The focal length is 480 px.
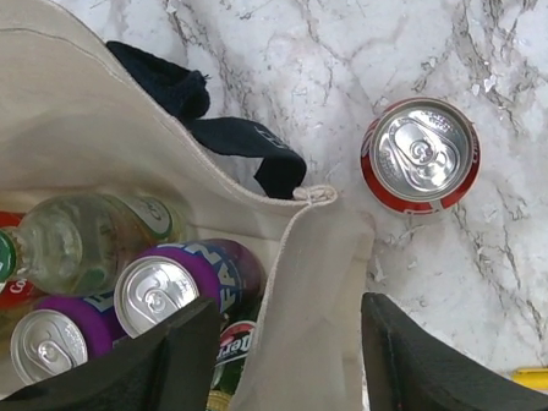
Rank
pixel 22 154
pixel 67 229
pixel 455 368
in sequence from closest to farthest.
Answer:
pixel 455 368 → pixel 67 229 → pixel 22 154

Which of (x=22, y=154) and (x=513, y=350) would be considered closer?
(x=22, y=154)

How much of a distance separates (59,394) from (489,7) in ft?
1.25

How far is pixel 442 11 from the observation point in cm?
36.2

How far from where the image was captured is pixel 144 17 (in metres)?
0.42

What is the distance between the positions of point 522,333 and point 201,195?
0.878 feet

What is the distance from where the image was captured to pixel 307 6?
1.275 feet

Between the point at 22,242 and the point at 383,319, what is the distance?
0.21 meters

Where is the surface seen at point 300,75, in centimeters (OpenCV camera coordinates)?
(2.1, -10.2, 38.7)

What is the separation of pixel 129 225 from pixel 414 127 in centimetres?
18.5

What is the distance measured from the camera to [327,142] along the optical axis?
14.90 inches

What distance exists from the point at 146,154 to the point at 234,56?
12.4cm

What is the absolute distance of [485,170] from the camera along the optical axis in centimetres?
34.8

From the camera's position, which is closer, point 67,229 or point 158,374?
point 158,374

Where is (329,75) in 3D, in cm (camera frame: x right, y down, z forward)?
(4.4, -10.1, 38.1)

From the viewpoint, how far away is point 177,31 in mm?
415

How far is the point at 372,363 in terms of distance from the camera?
0.12 meters

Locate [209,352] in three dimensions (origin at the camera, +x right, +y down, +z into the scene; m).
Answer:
(-0.017, 0.040, 0.128)

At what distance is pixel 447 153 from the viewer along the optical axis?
24.7cm

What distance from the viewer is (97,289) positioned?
29.7 cm

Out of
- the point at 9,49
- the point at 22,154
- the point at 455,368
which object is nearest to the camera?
the point at 455,368

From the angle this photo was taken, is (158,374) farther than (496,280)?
No

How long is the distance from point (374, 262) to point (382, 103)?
0.12m
